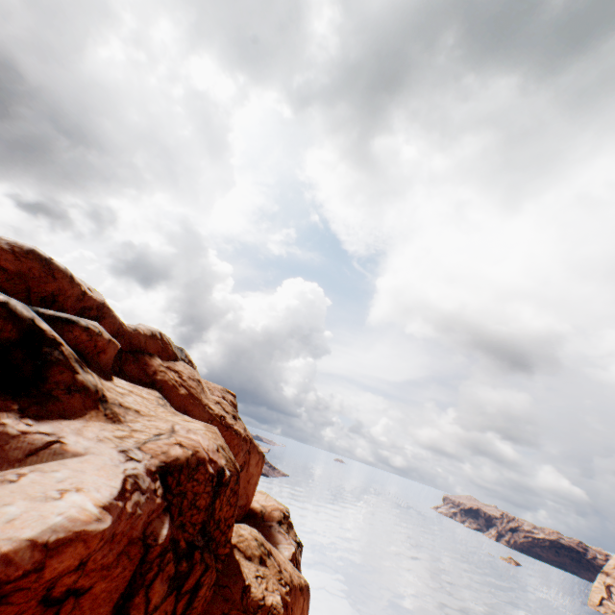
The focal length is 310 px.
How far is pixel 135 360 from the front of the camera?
2748 centimetres

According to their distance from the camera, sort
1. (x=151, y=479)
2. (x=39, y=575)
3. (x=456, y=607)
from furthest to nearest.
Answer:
(x=456, y=607) → (x=151, y=479) → (x=39, y=575)

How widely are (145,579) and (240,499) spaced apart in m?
26.9

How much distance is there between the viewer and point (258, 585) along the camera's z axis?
20500mm

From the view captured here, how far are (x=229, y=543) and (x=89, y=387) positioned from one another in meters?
12.9

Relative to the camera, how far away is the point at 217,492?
59.6ft

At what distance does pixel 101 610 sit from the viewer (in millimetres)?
11180

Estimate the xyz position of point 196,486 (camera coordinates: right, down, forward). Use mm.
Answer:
(-5910, 9544, 16375)

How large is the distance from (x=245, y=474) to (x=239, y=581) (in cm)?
1823

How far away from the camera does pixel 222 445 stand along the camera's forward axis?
21766 mm

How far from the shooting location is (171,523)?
14.5 meters

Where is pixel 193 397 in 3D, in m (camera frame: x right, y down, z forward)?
(-11.63, 9.18, 31.41)

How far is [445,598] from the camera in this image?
72375 mm

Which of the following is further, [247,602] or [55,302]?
[55,302]

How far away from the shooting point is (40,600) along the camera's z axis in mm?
9383

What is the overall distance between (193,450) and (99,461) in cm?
499

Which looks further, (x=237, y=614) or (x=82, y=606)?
(x=237, y=614)

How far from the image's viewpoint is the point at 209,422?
102 feet

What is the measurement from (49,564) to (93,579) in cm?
238

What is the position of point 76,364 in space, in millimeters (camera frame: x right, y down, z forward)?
(-13422, 3321, 17859)

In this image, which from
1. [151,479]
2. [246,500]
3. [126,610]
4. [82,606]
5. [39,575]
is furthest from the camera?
[246,500]

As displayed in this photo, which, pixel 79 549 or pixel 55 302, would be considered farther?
pixel 55 302

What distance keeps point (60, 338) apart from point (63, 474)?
897 centimetres
